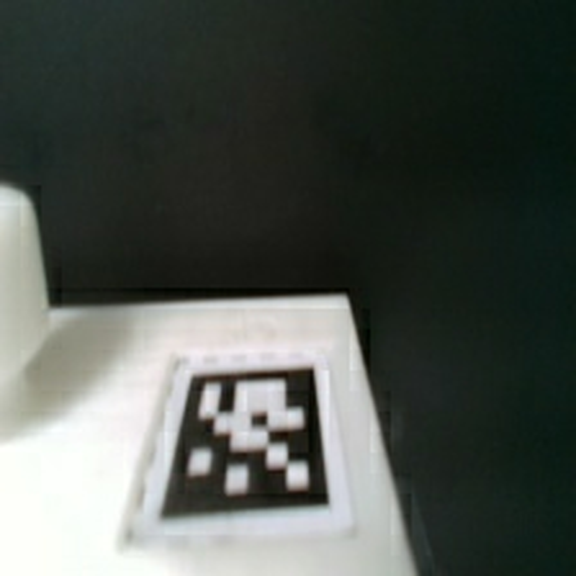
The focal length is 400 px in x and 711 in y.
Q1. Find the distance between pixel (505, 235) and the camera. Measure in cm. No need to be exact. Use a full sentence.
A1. Pixel (505, 235) sits 9 centimetres from the camera.

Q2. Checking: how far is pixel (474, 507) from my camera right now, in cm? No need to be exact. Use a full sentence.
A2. The distance from the camera to pixel (474, 507) is 11 centimetres.

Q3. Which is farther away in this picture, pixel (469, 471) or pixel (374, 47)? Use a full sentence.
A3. From the camera's viewpoint, the farther of pixel (469, 471) and pixel (374, 47) is pixel (469, 471).

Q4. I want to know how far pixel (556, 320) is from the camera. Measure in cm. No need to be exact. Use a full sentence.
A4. Measured from the camera, pixel (556, 320) is 10 centimetres away.

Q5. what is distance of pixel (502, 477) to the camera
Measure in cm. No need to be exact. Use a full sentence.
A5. The estimated depth of pixel (502, 477) from the camera is 11 centimetres.

